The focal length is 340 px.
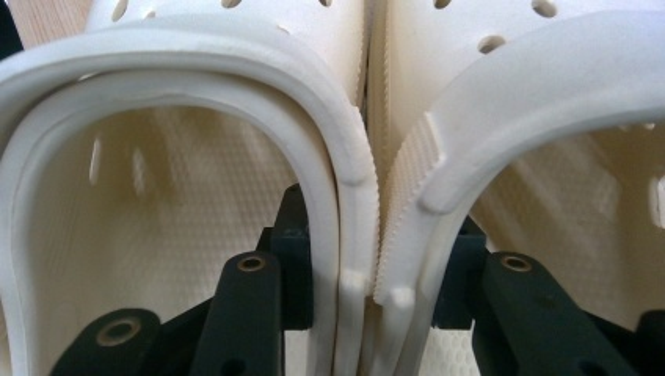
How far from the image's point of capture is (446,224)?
0.069 metres

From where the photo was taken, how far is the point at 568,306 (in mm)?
58

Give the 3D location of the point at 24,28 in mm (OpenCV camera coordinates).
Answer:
(-160, -83, 177)

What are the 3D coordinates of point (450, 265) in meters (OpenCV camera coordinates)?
(0.026, 0.017, 0.075)

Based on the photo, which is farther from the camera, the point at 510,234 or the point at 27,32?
the point at 27,32

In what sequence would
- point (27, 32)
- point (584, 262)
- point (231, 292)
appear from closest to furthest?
point (231, 292) → point (584, 262) → point (27, 32)

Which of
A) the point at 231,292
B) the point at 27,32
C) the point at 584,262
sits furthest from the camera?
the point at 27,32

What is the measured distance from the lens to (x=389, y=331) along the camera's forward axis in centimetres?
7.4

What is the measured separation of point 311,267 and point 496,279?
1.51 inches

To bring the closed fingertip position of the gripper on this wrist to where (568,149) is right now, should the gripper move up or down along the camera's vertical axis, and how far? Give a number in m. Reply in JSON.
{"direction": "up", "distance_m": 0.023}

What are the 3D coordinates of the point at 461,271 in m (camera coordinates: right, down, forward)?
(0.029, 0.019, 0.076)

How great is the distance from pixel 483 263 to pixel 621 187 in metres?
0.113

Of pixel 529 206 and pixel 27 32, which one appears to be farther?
pixel 27 32

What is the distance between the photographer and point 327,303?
77mm

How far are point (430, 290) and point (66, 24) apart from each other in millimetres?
220

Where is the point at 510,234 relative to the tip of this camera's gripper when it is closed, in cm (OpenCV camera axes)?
(6.4, 1.3, 2.7)

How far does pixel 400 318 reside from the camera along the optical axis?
0.236 ft

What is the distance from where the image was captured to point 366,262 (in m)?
0.075

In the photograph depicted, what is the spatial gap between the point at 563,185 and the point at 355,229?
0.117m

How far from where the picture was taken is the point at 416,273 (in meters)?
0.072

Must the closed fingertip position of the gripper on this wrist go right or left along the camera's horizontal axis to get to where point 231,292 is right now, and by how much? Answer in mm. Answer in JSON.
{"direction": "left", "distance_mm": 27}

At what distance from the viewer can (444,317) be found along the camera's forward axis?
0.079 m

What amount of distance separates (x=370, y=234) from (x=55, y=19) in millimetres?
210

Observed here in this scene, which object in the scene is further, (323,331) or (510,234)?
(510,234)

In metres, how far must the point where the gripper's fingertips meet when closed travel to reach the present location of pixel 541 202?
0.085

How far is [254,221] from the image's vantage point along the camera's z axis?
0.477 feet
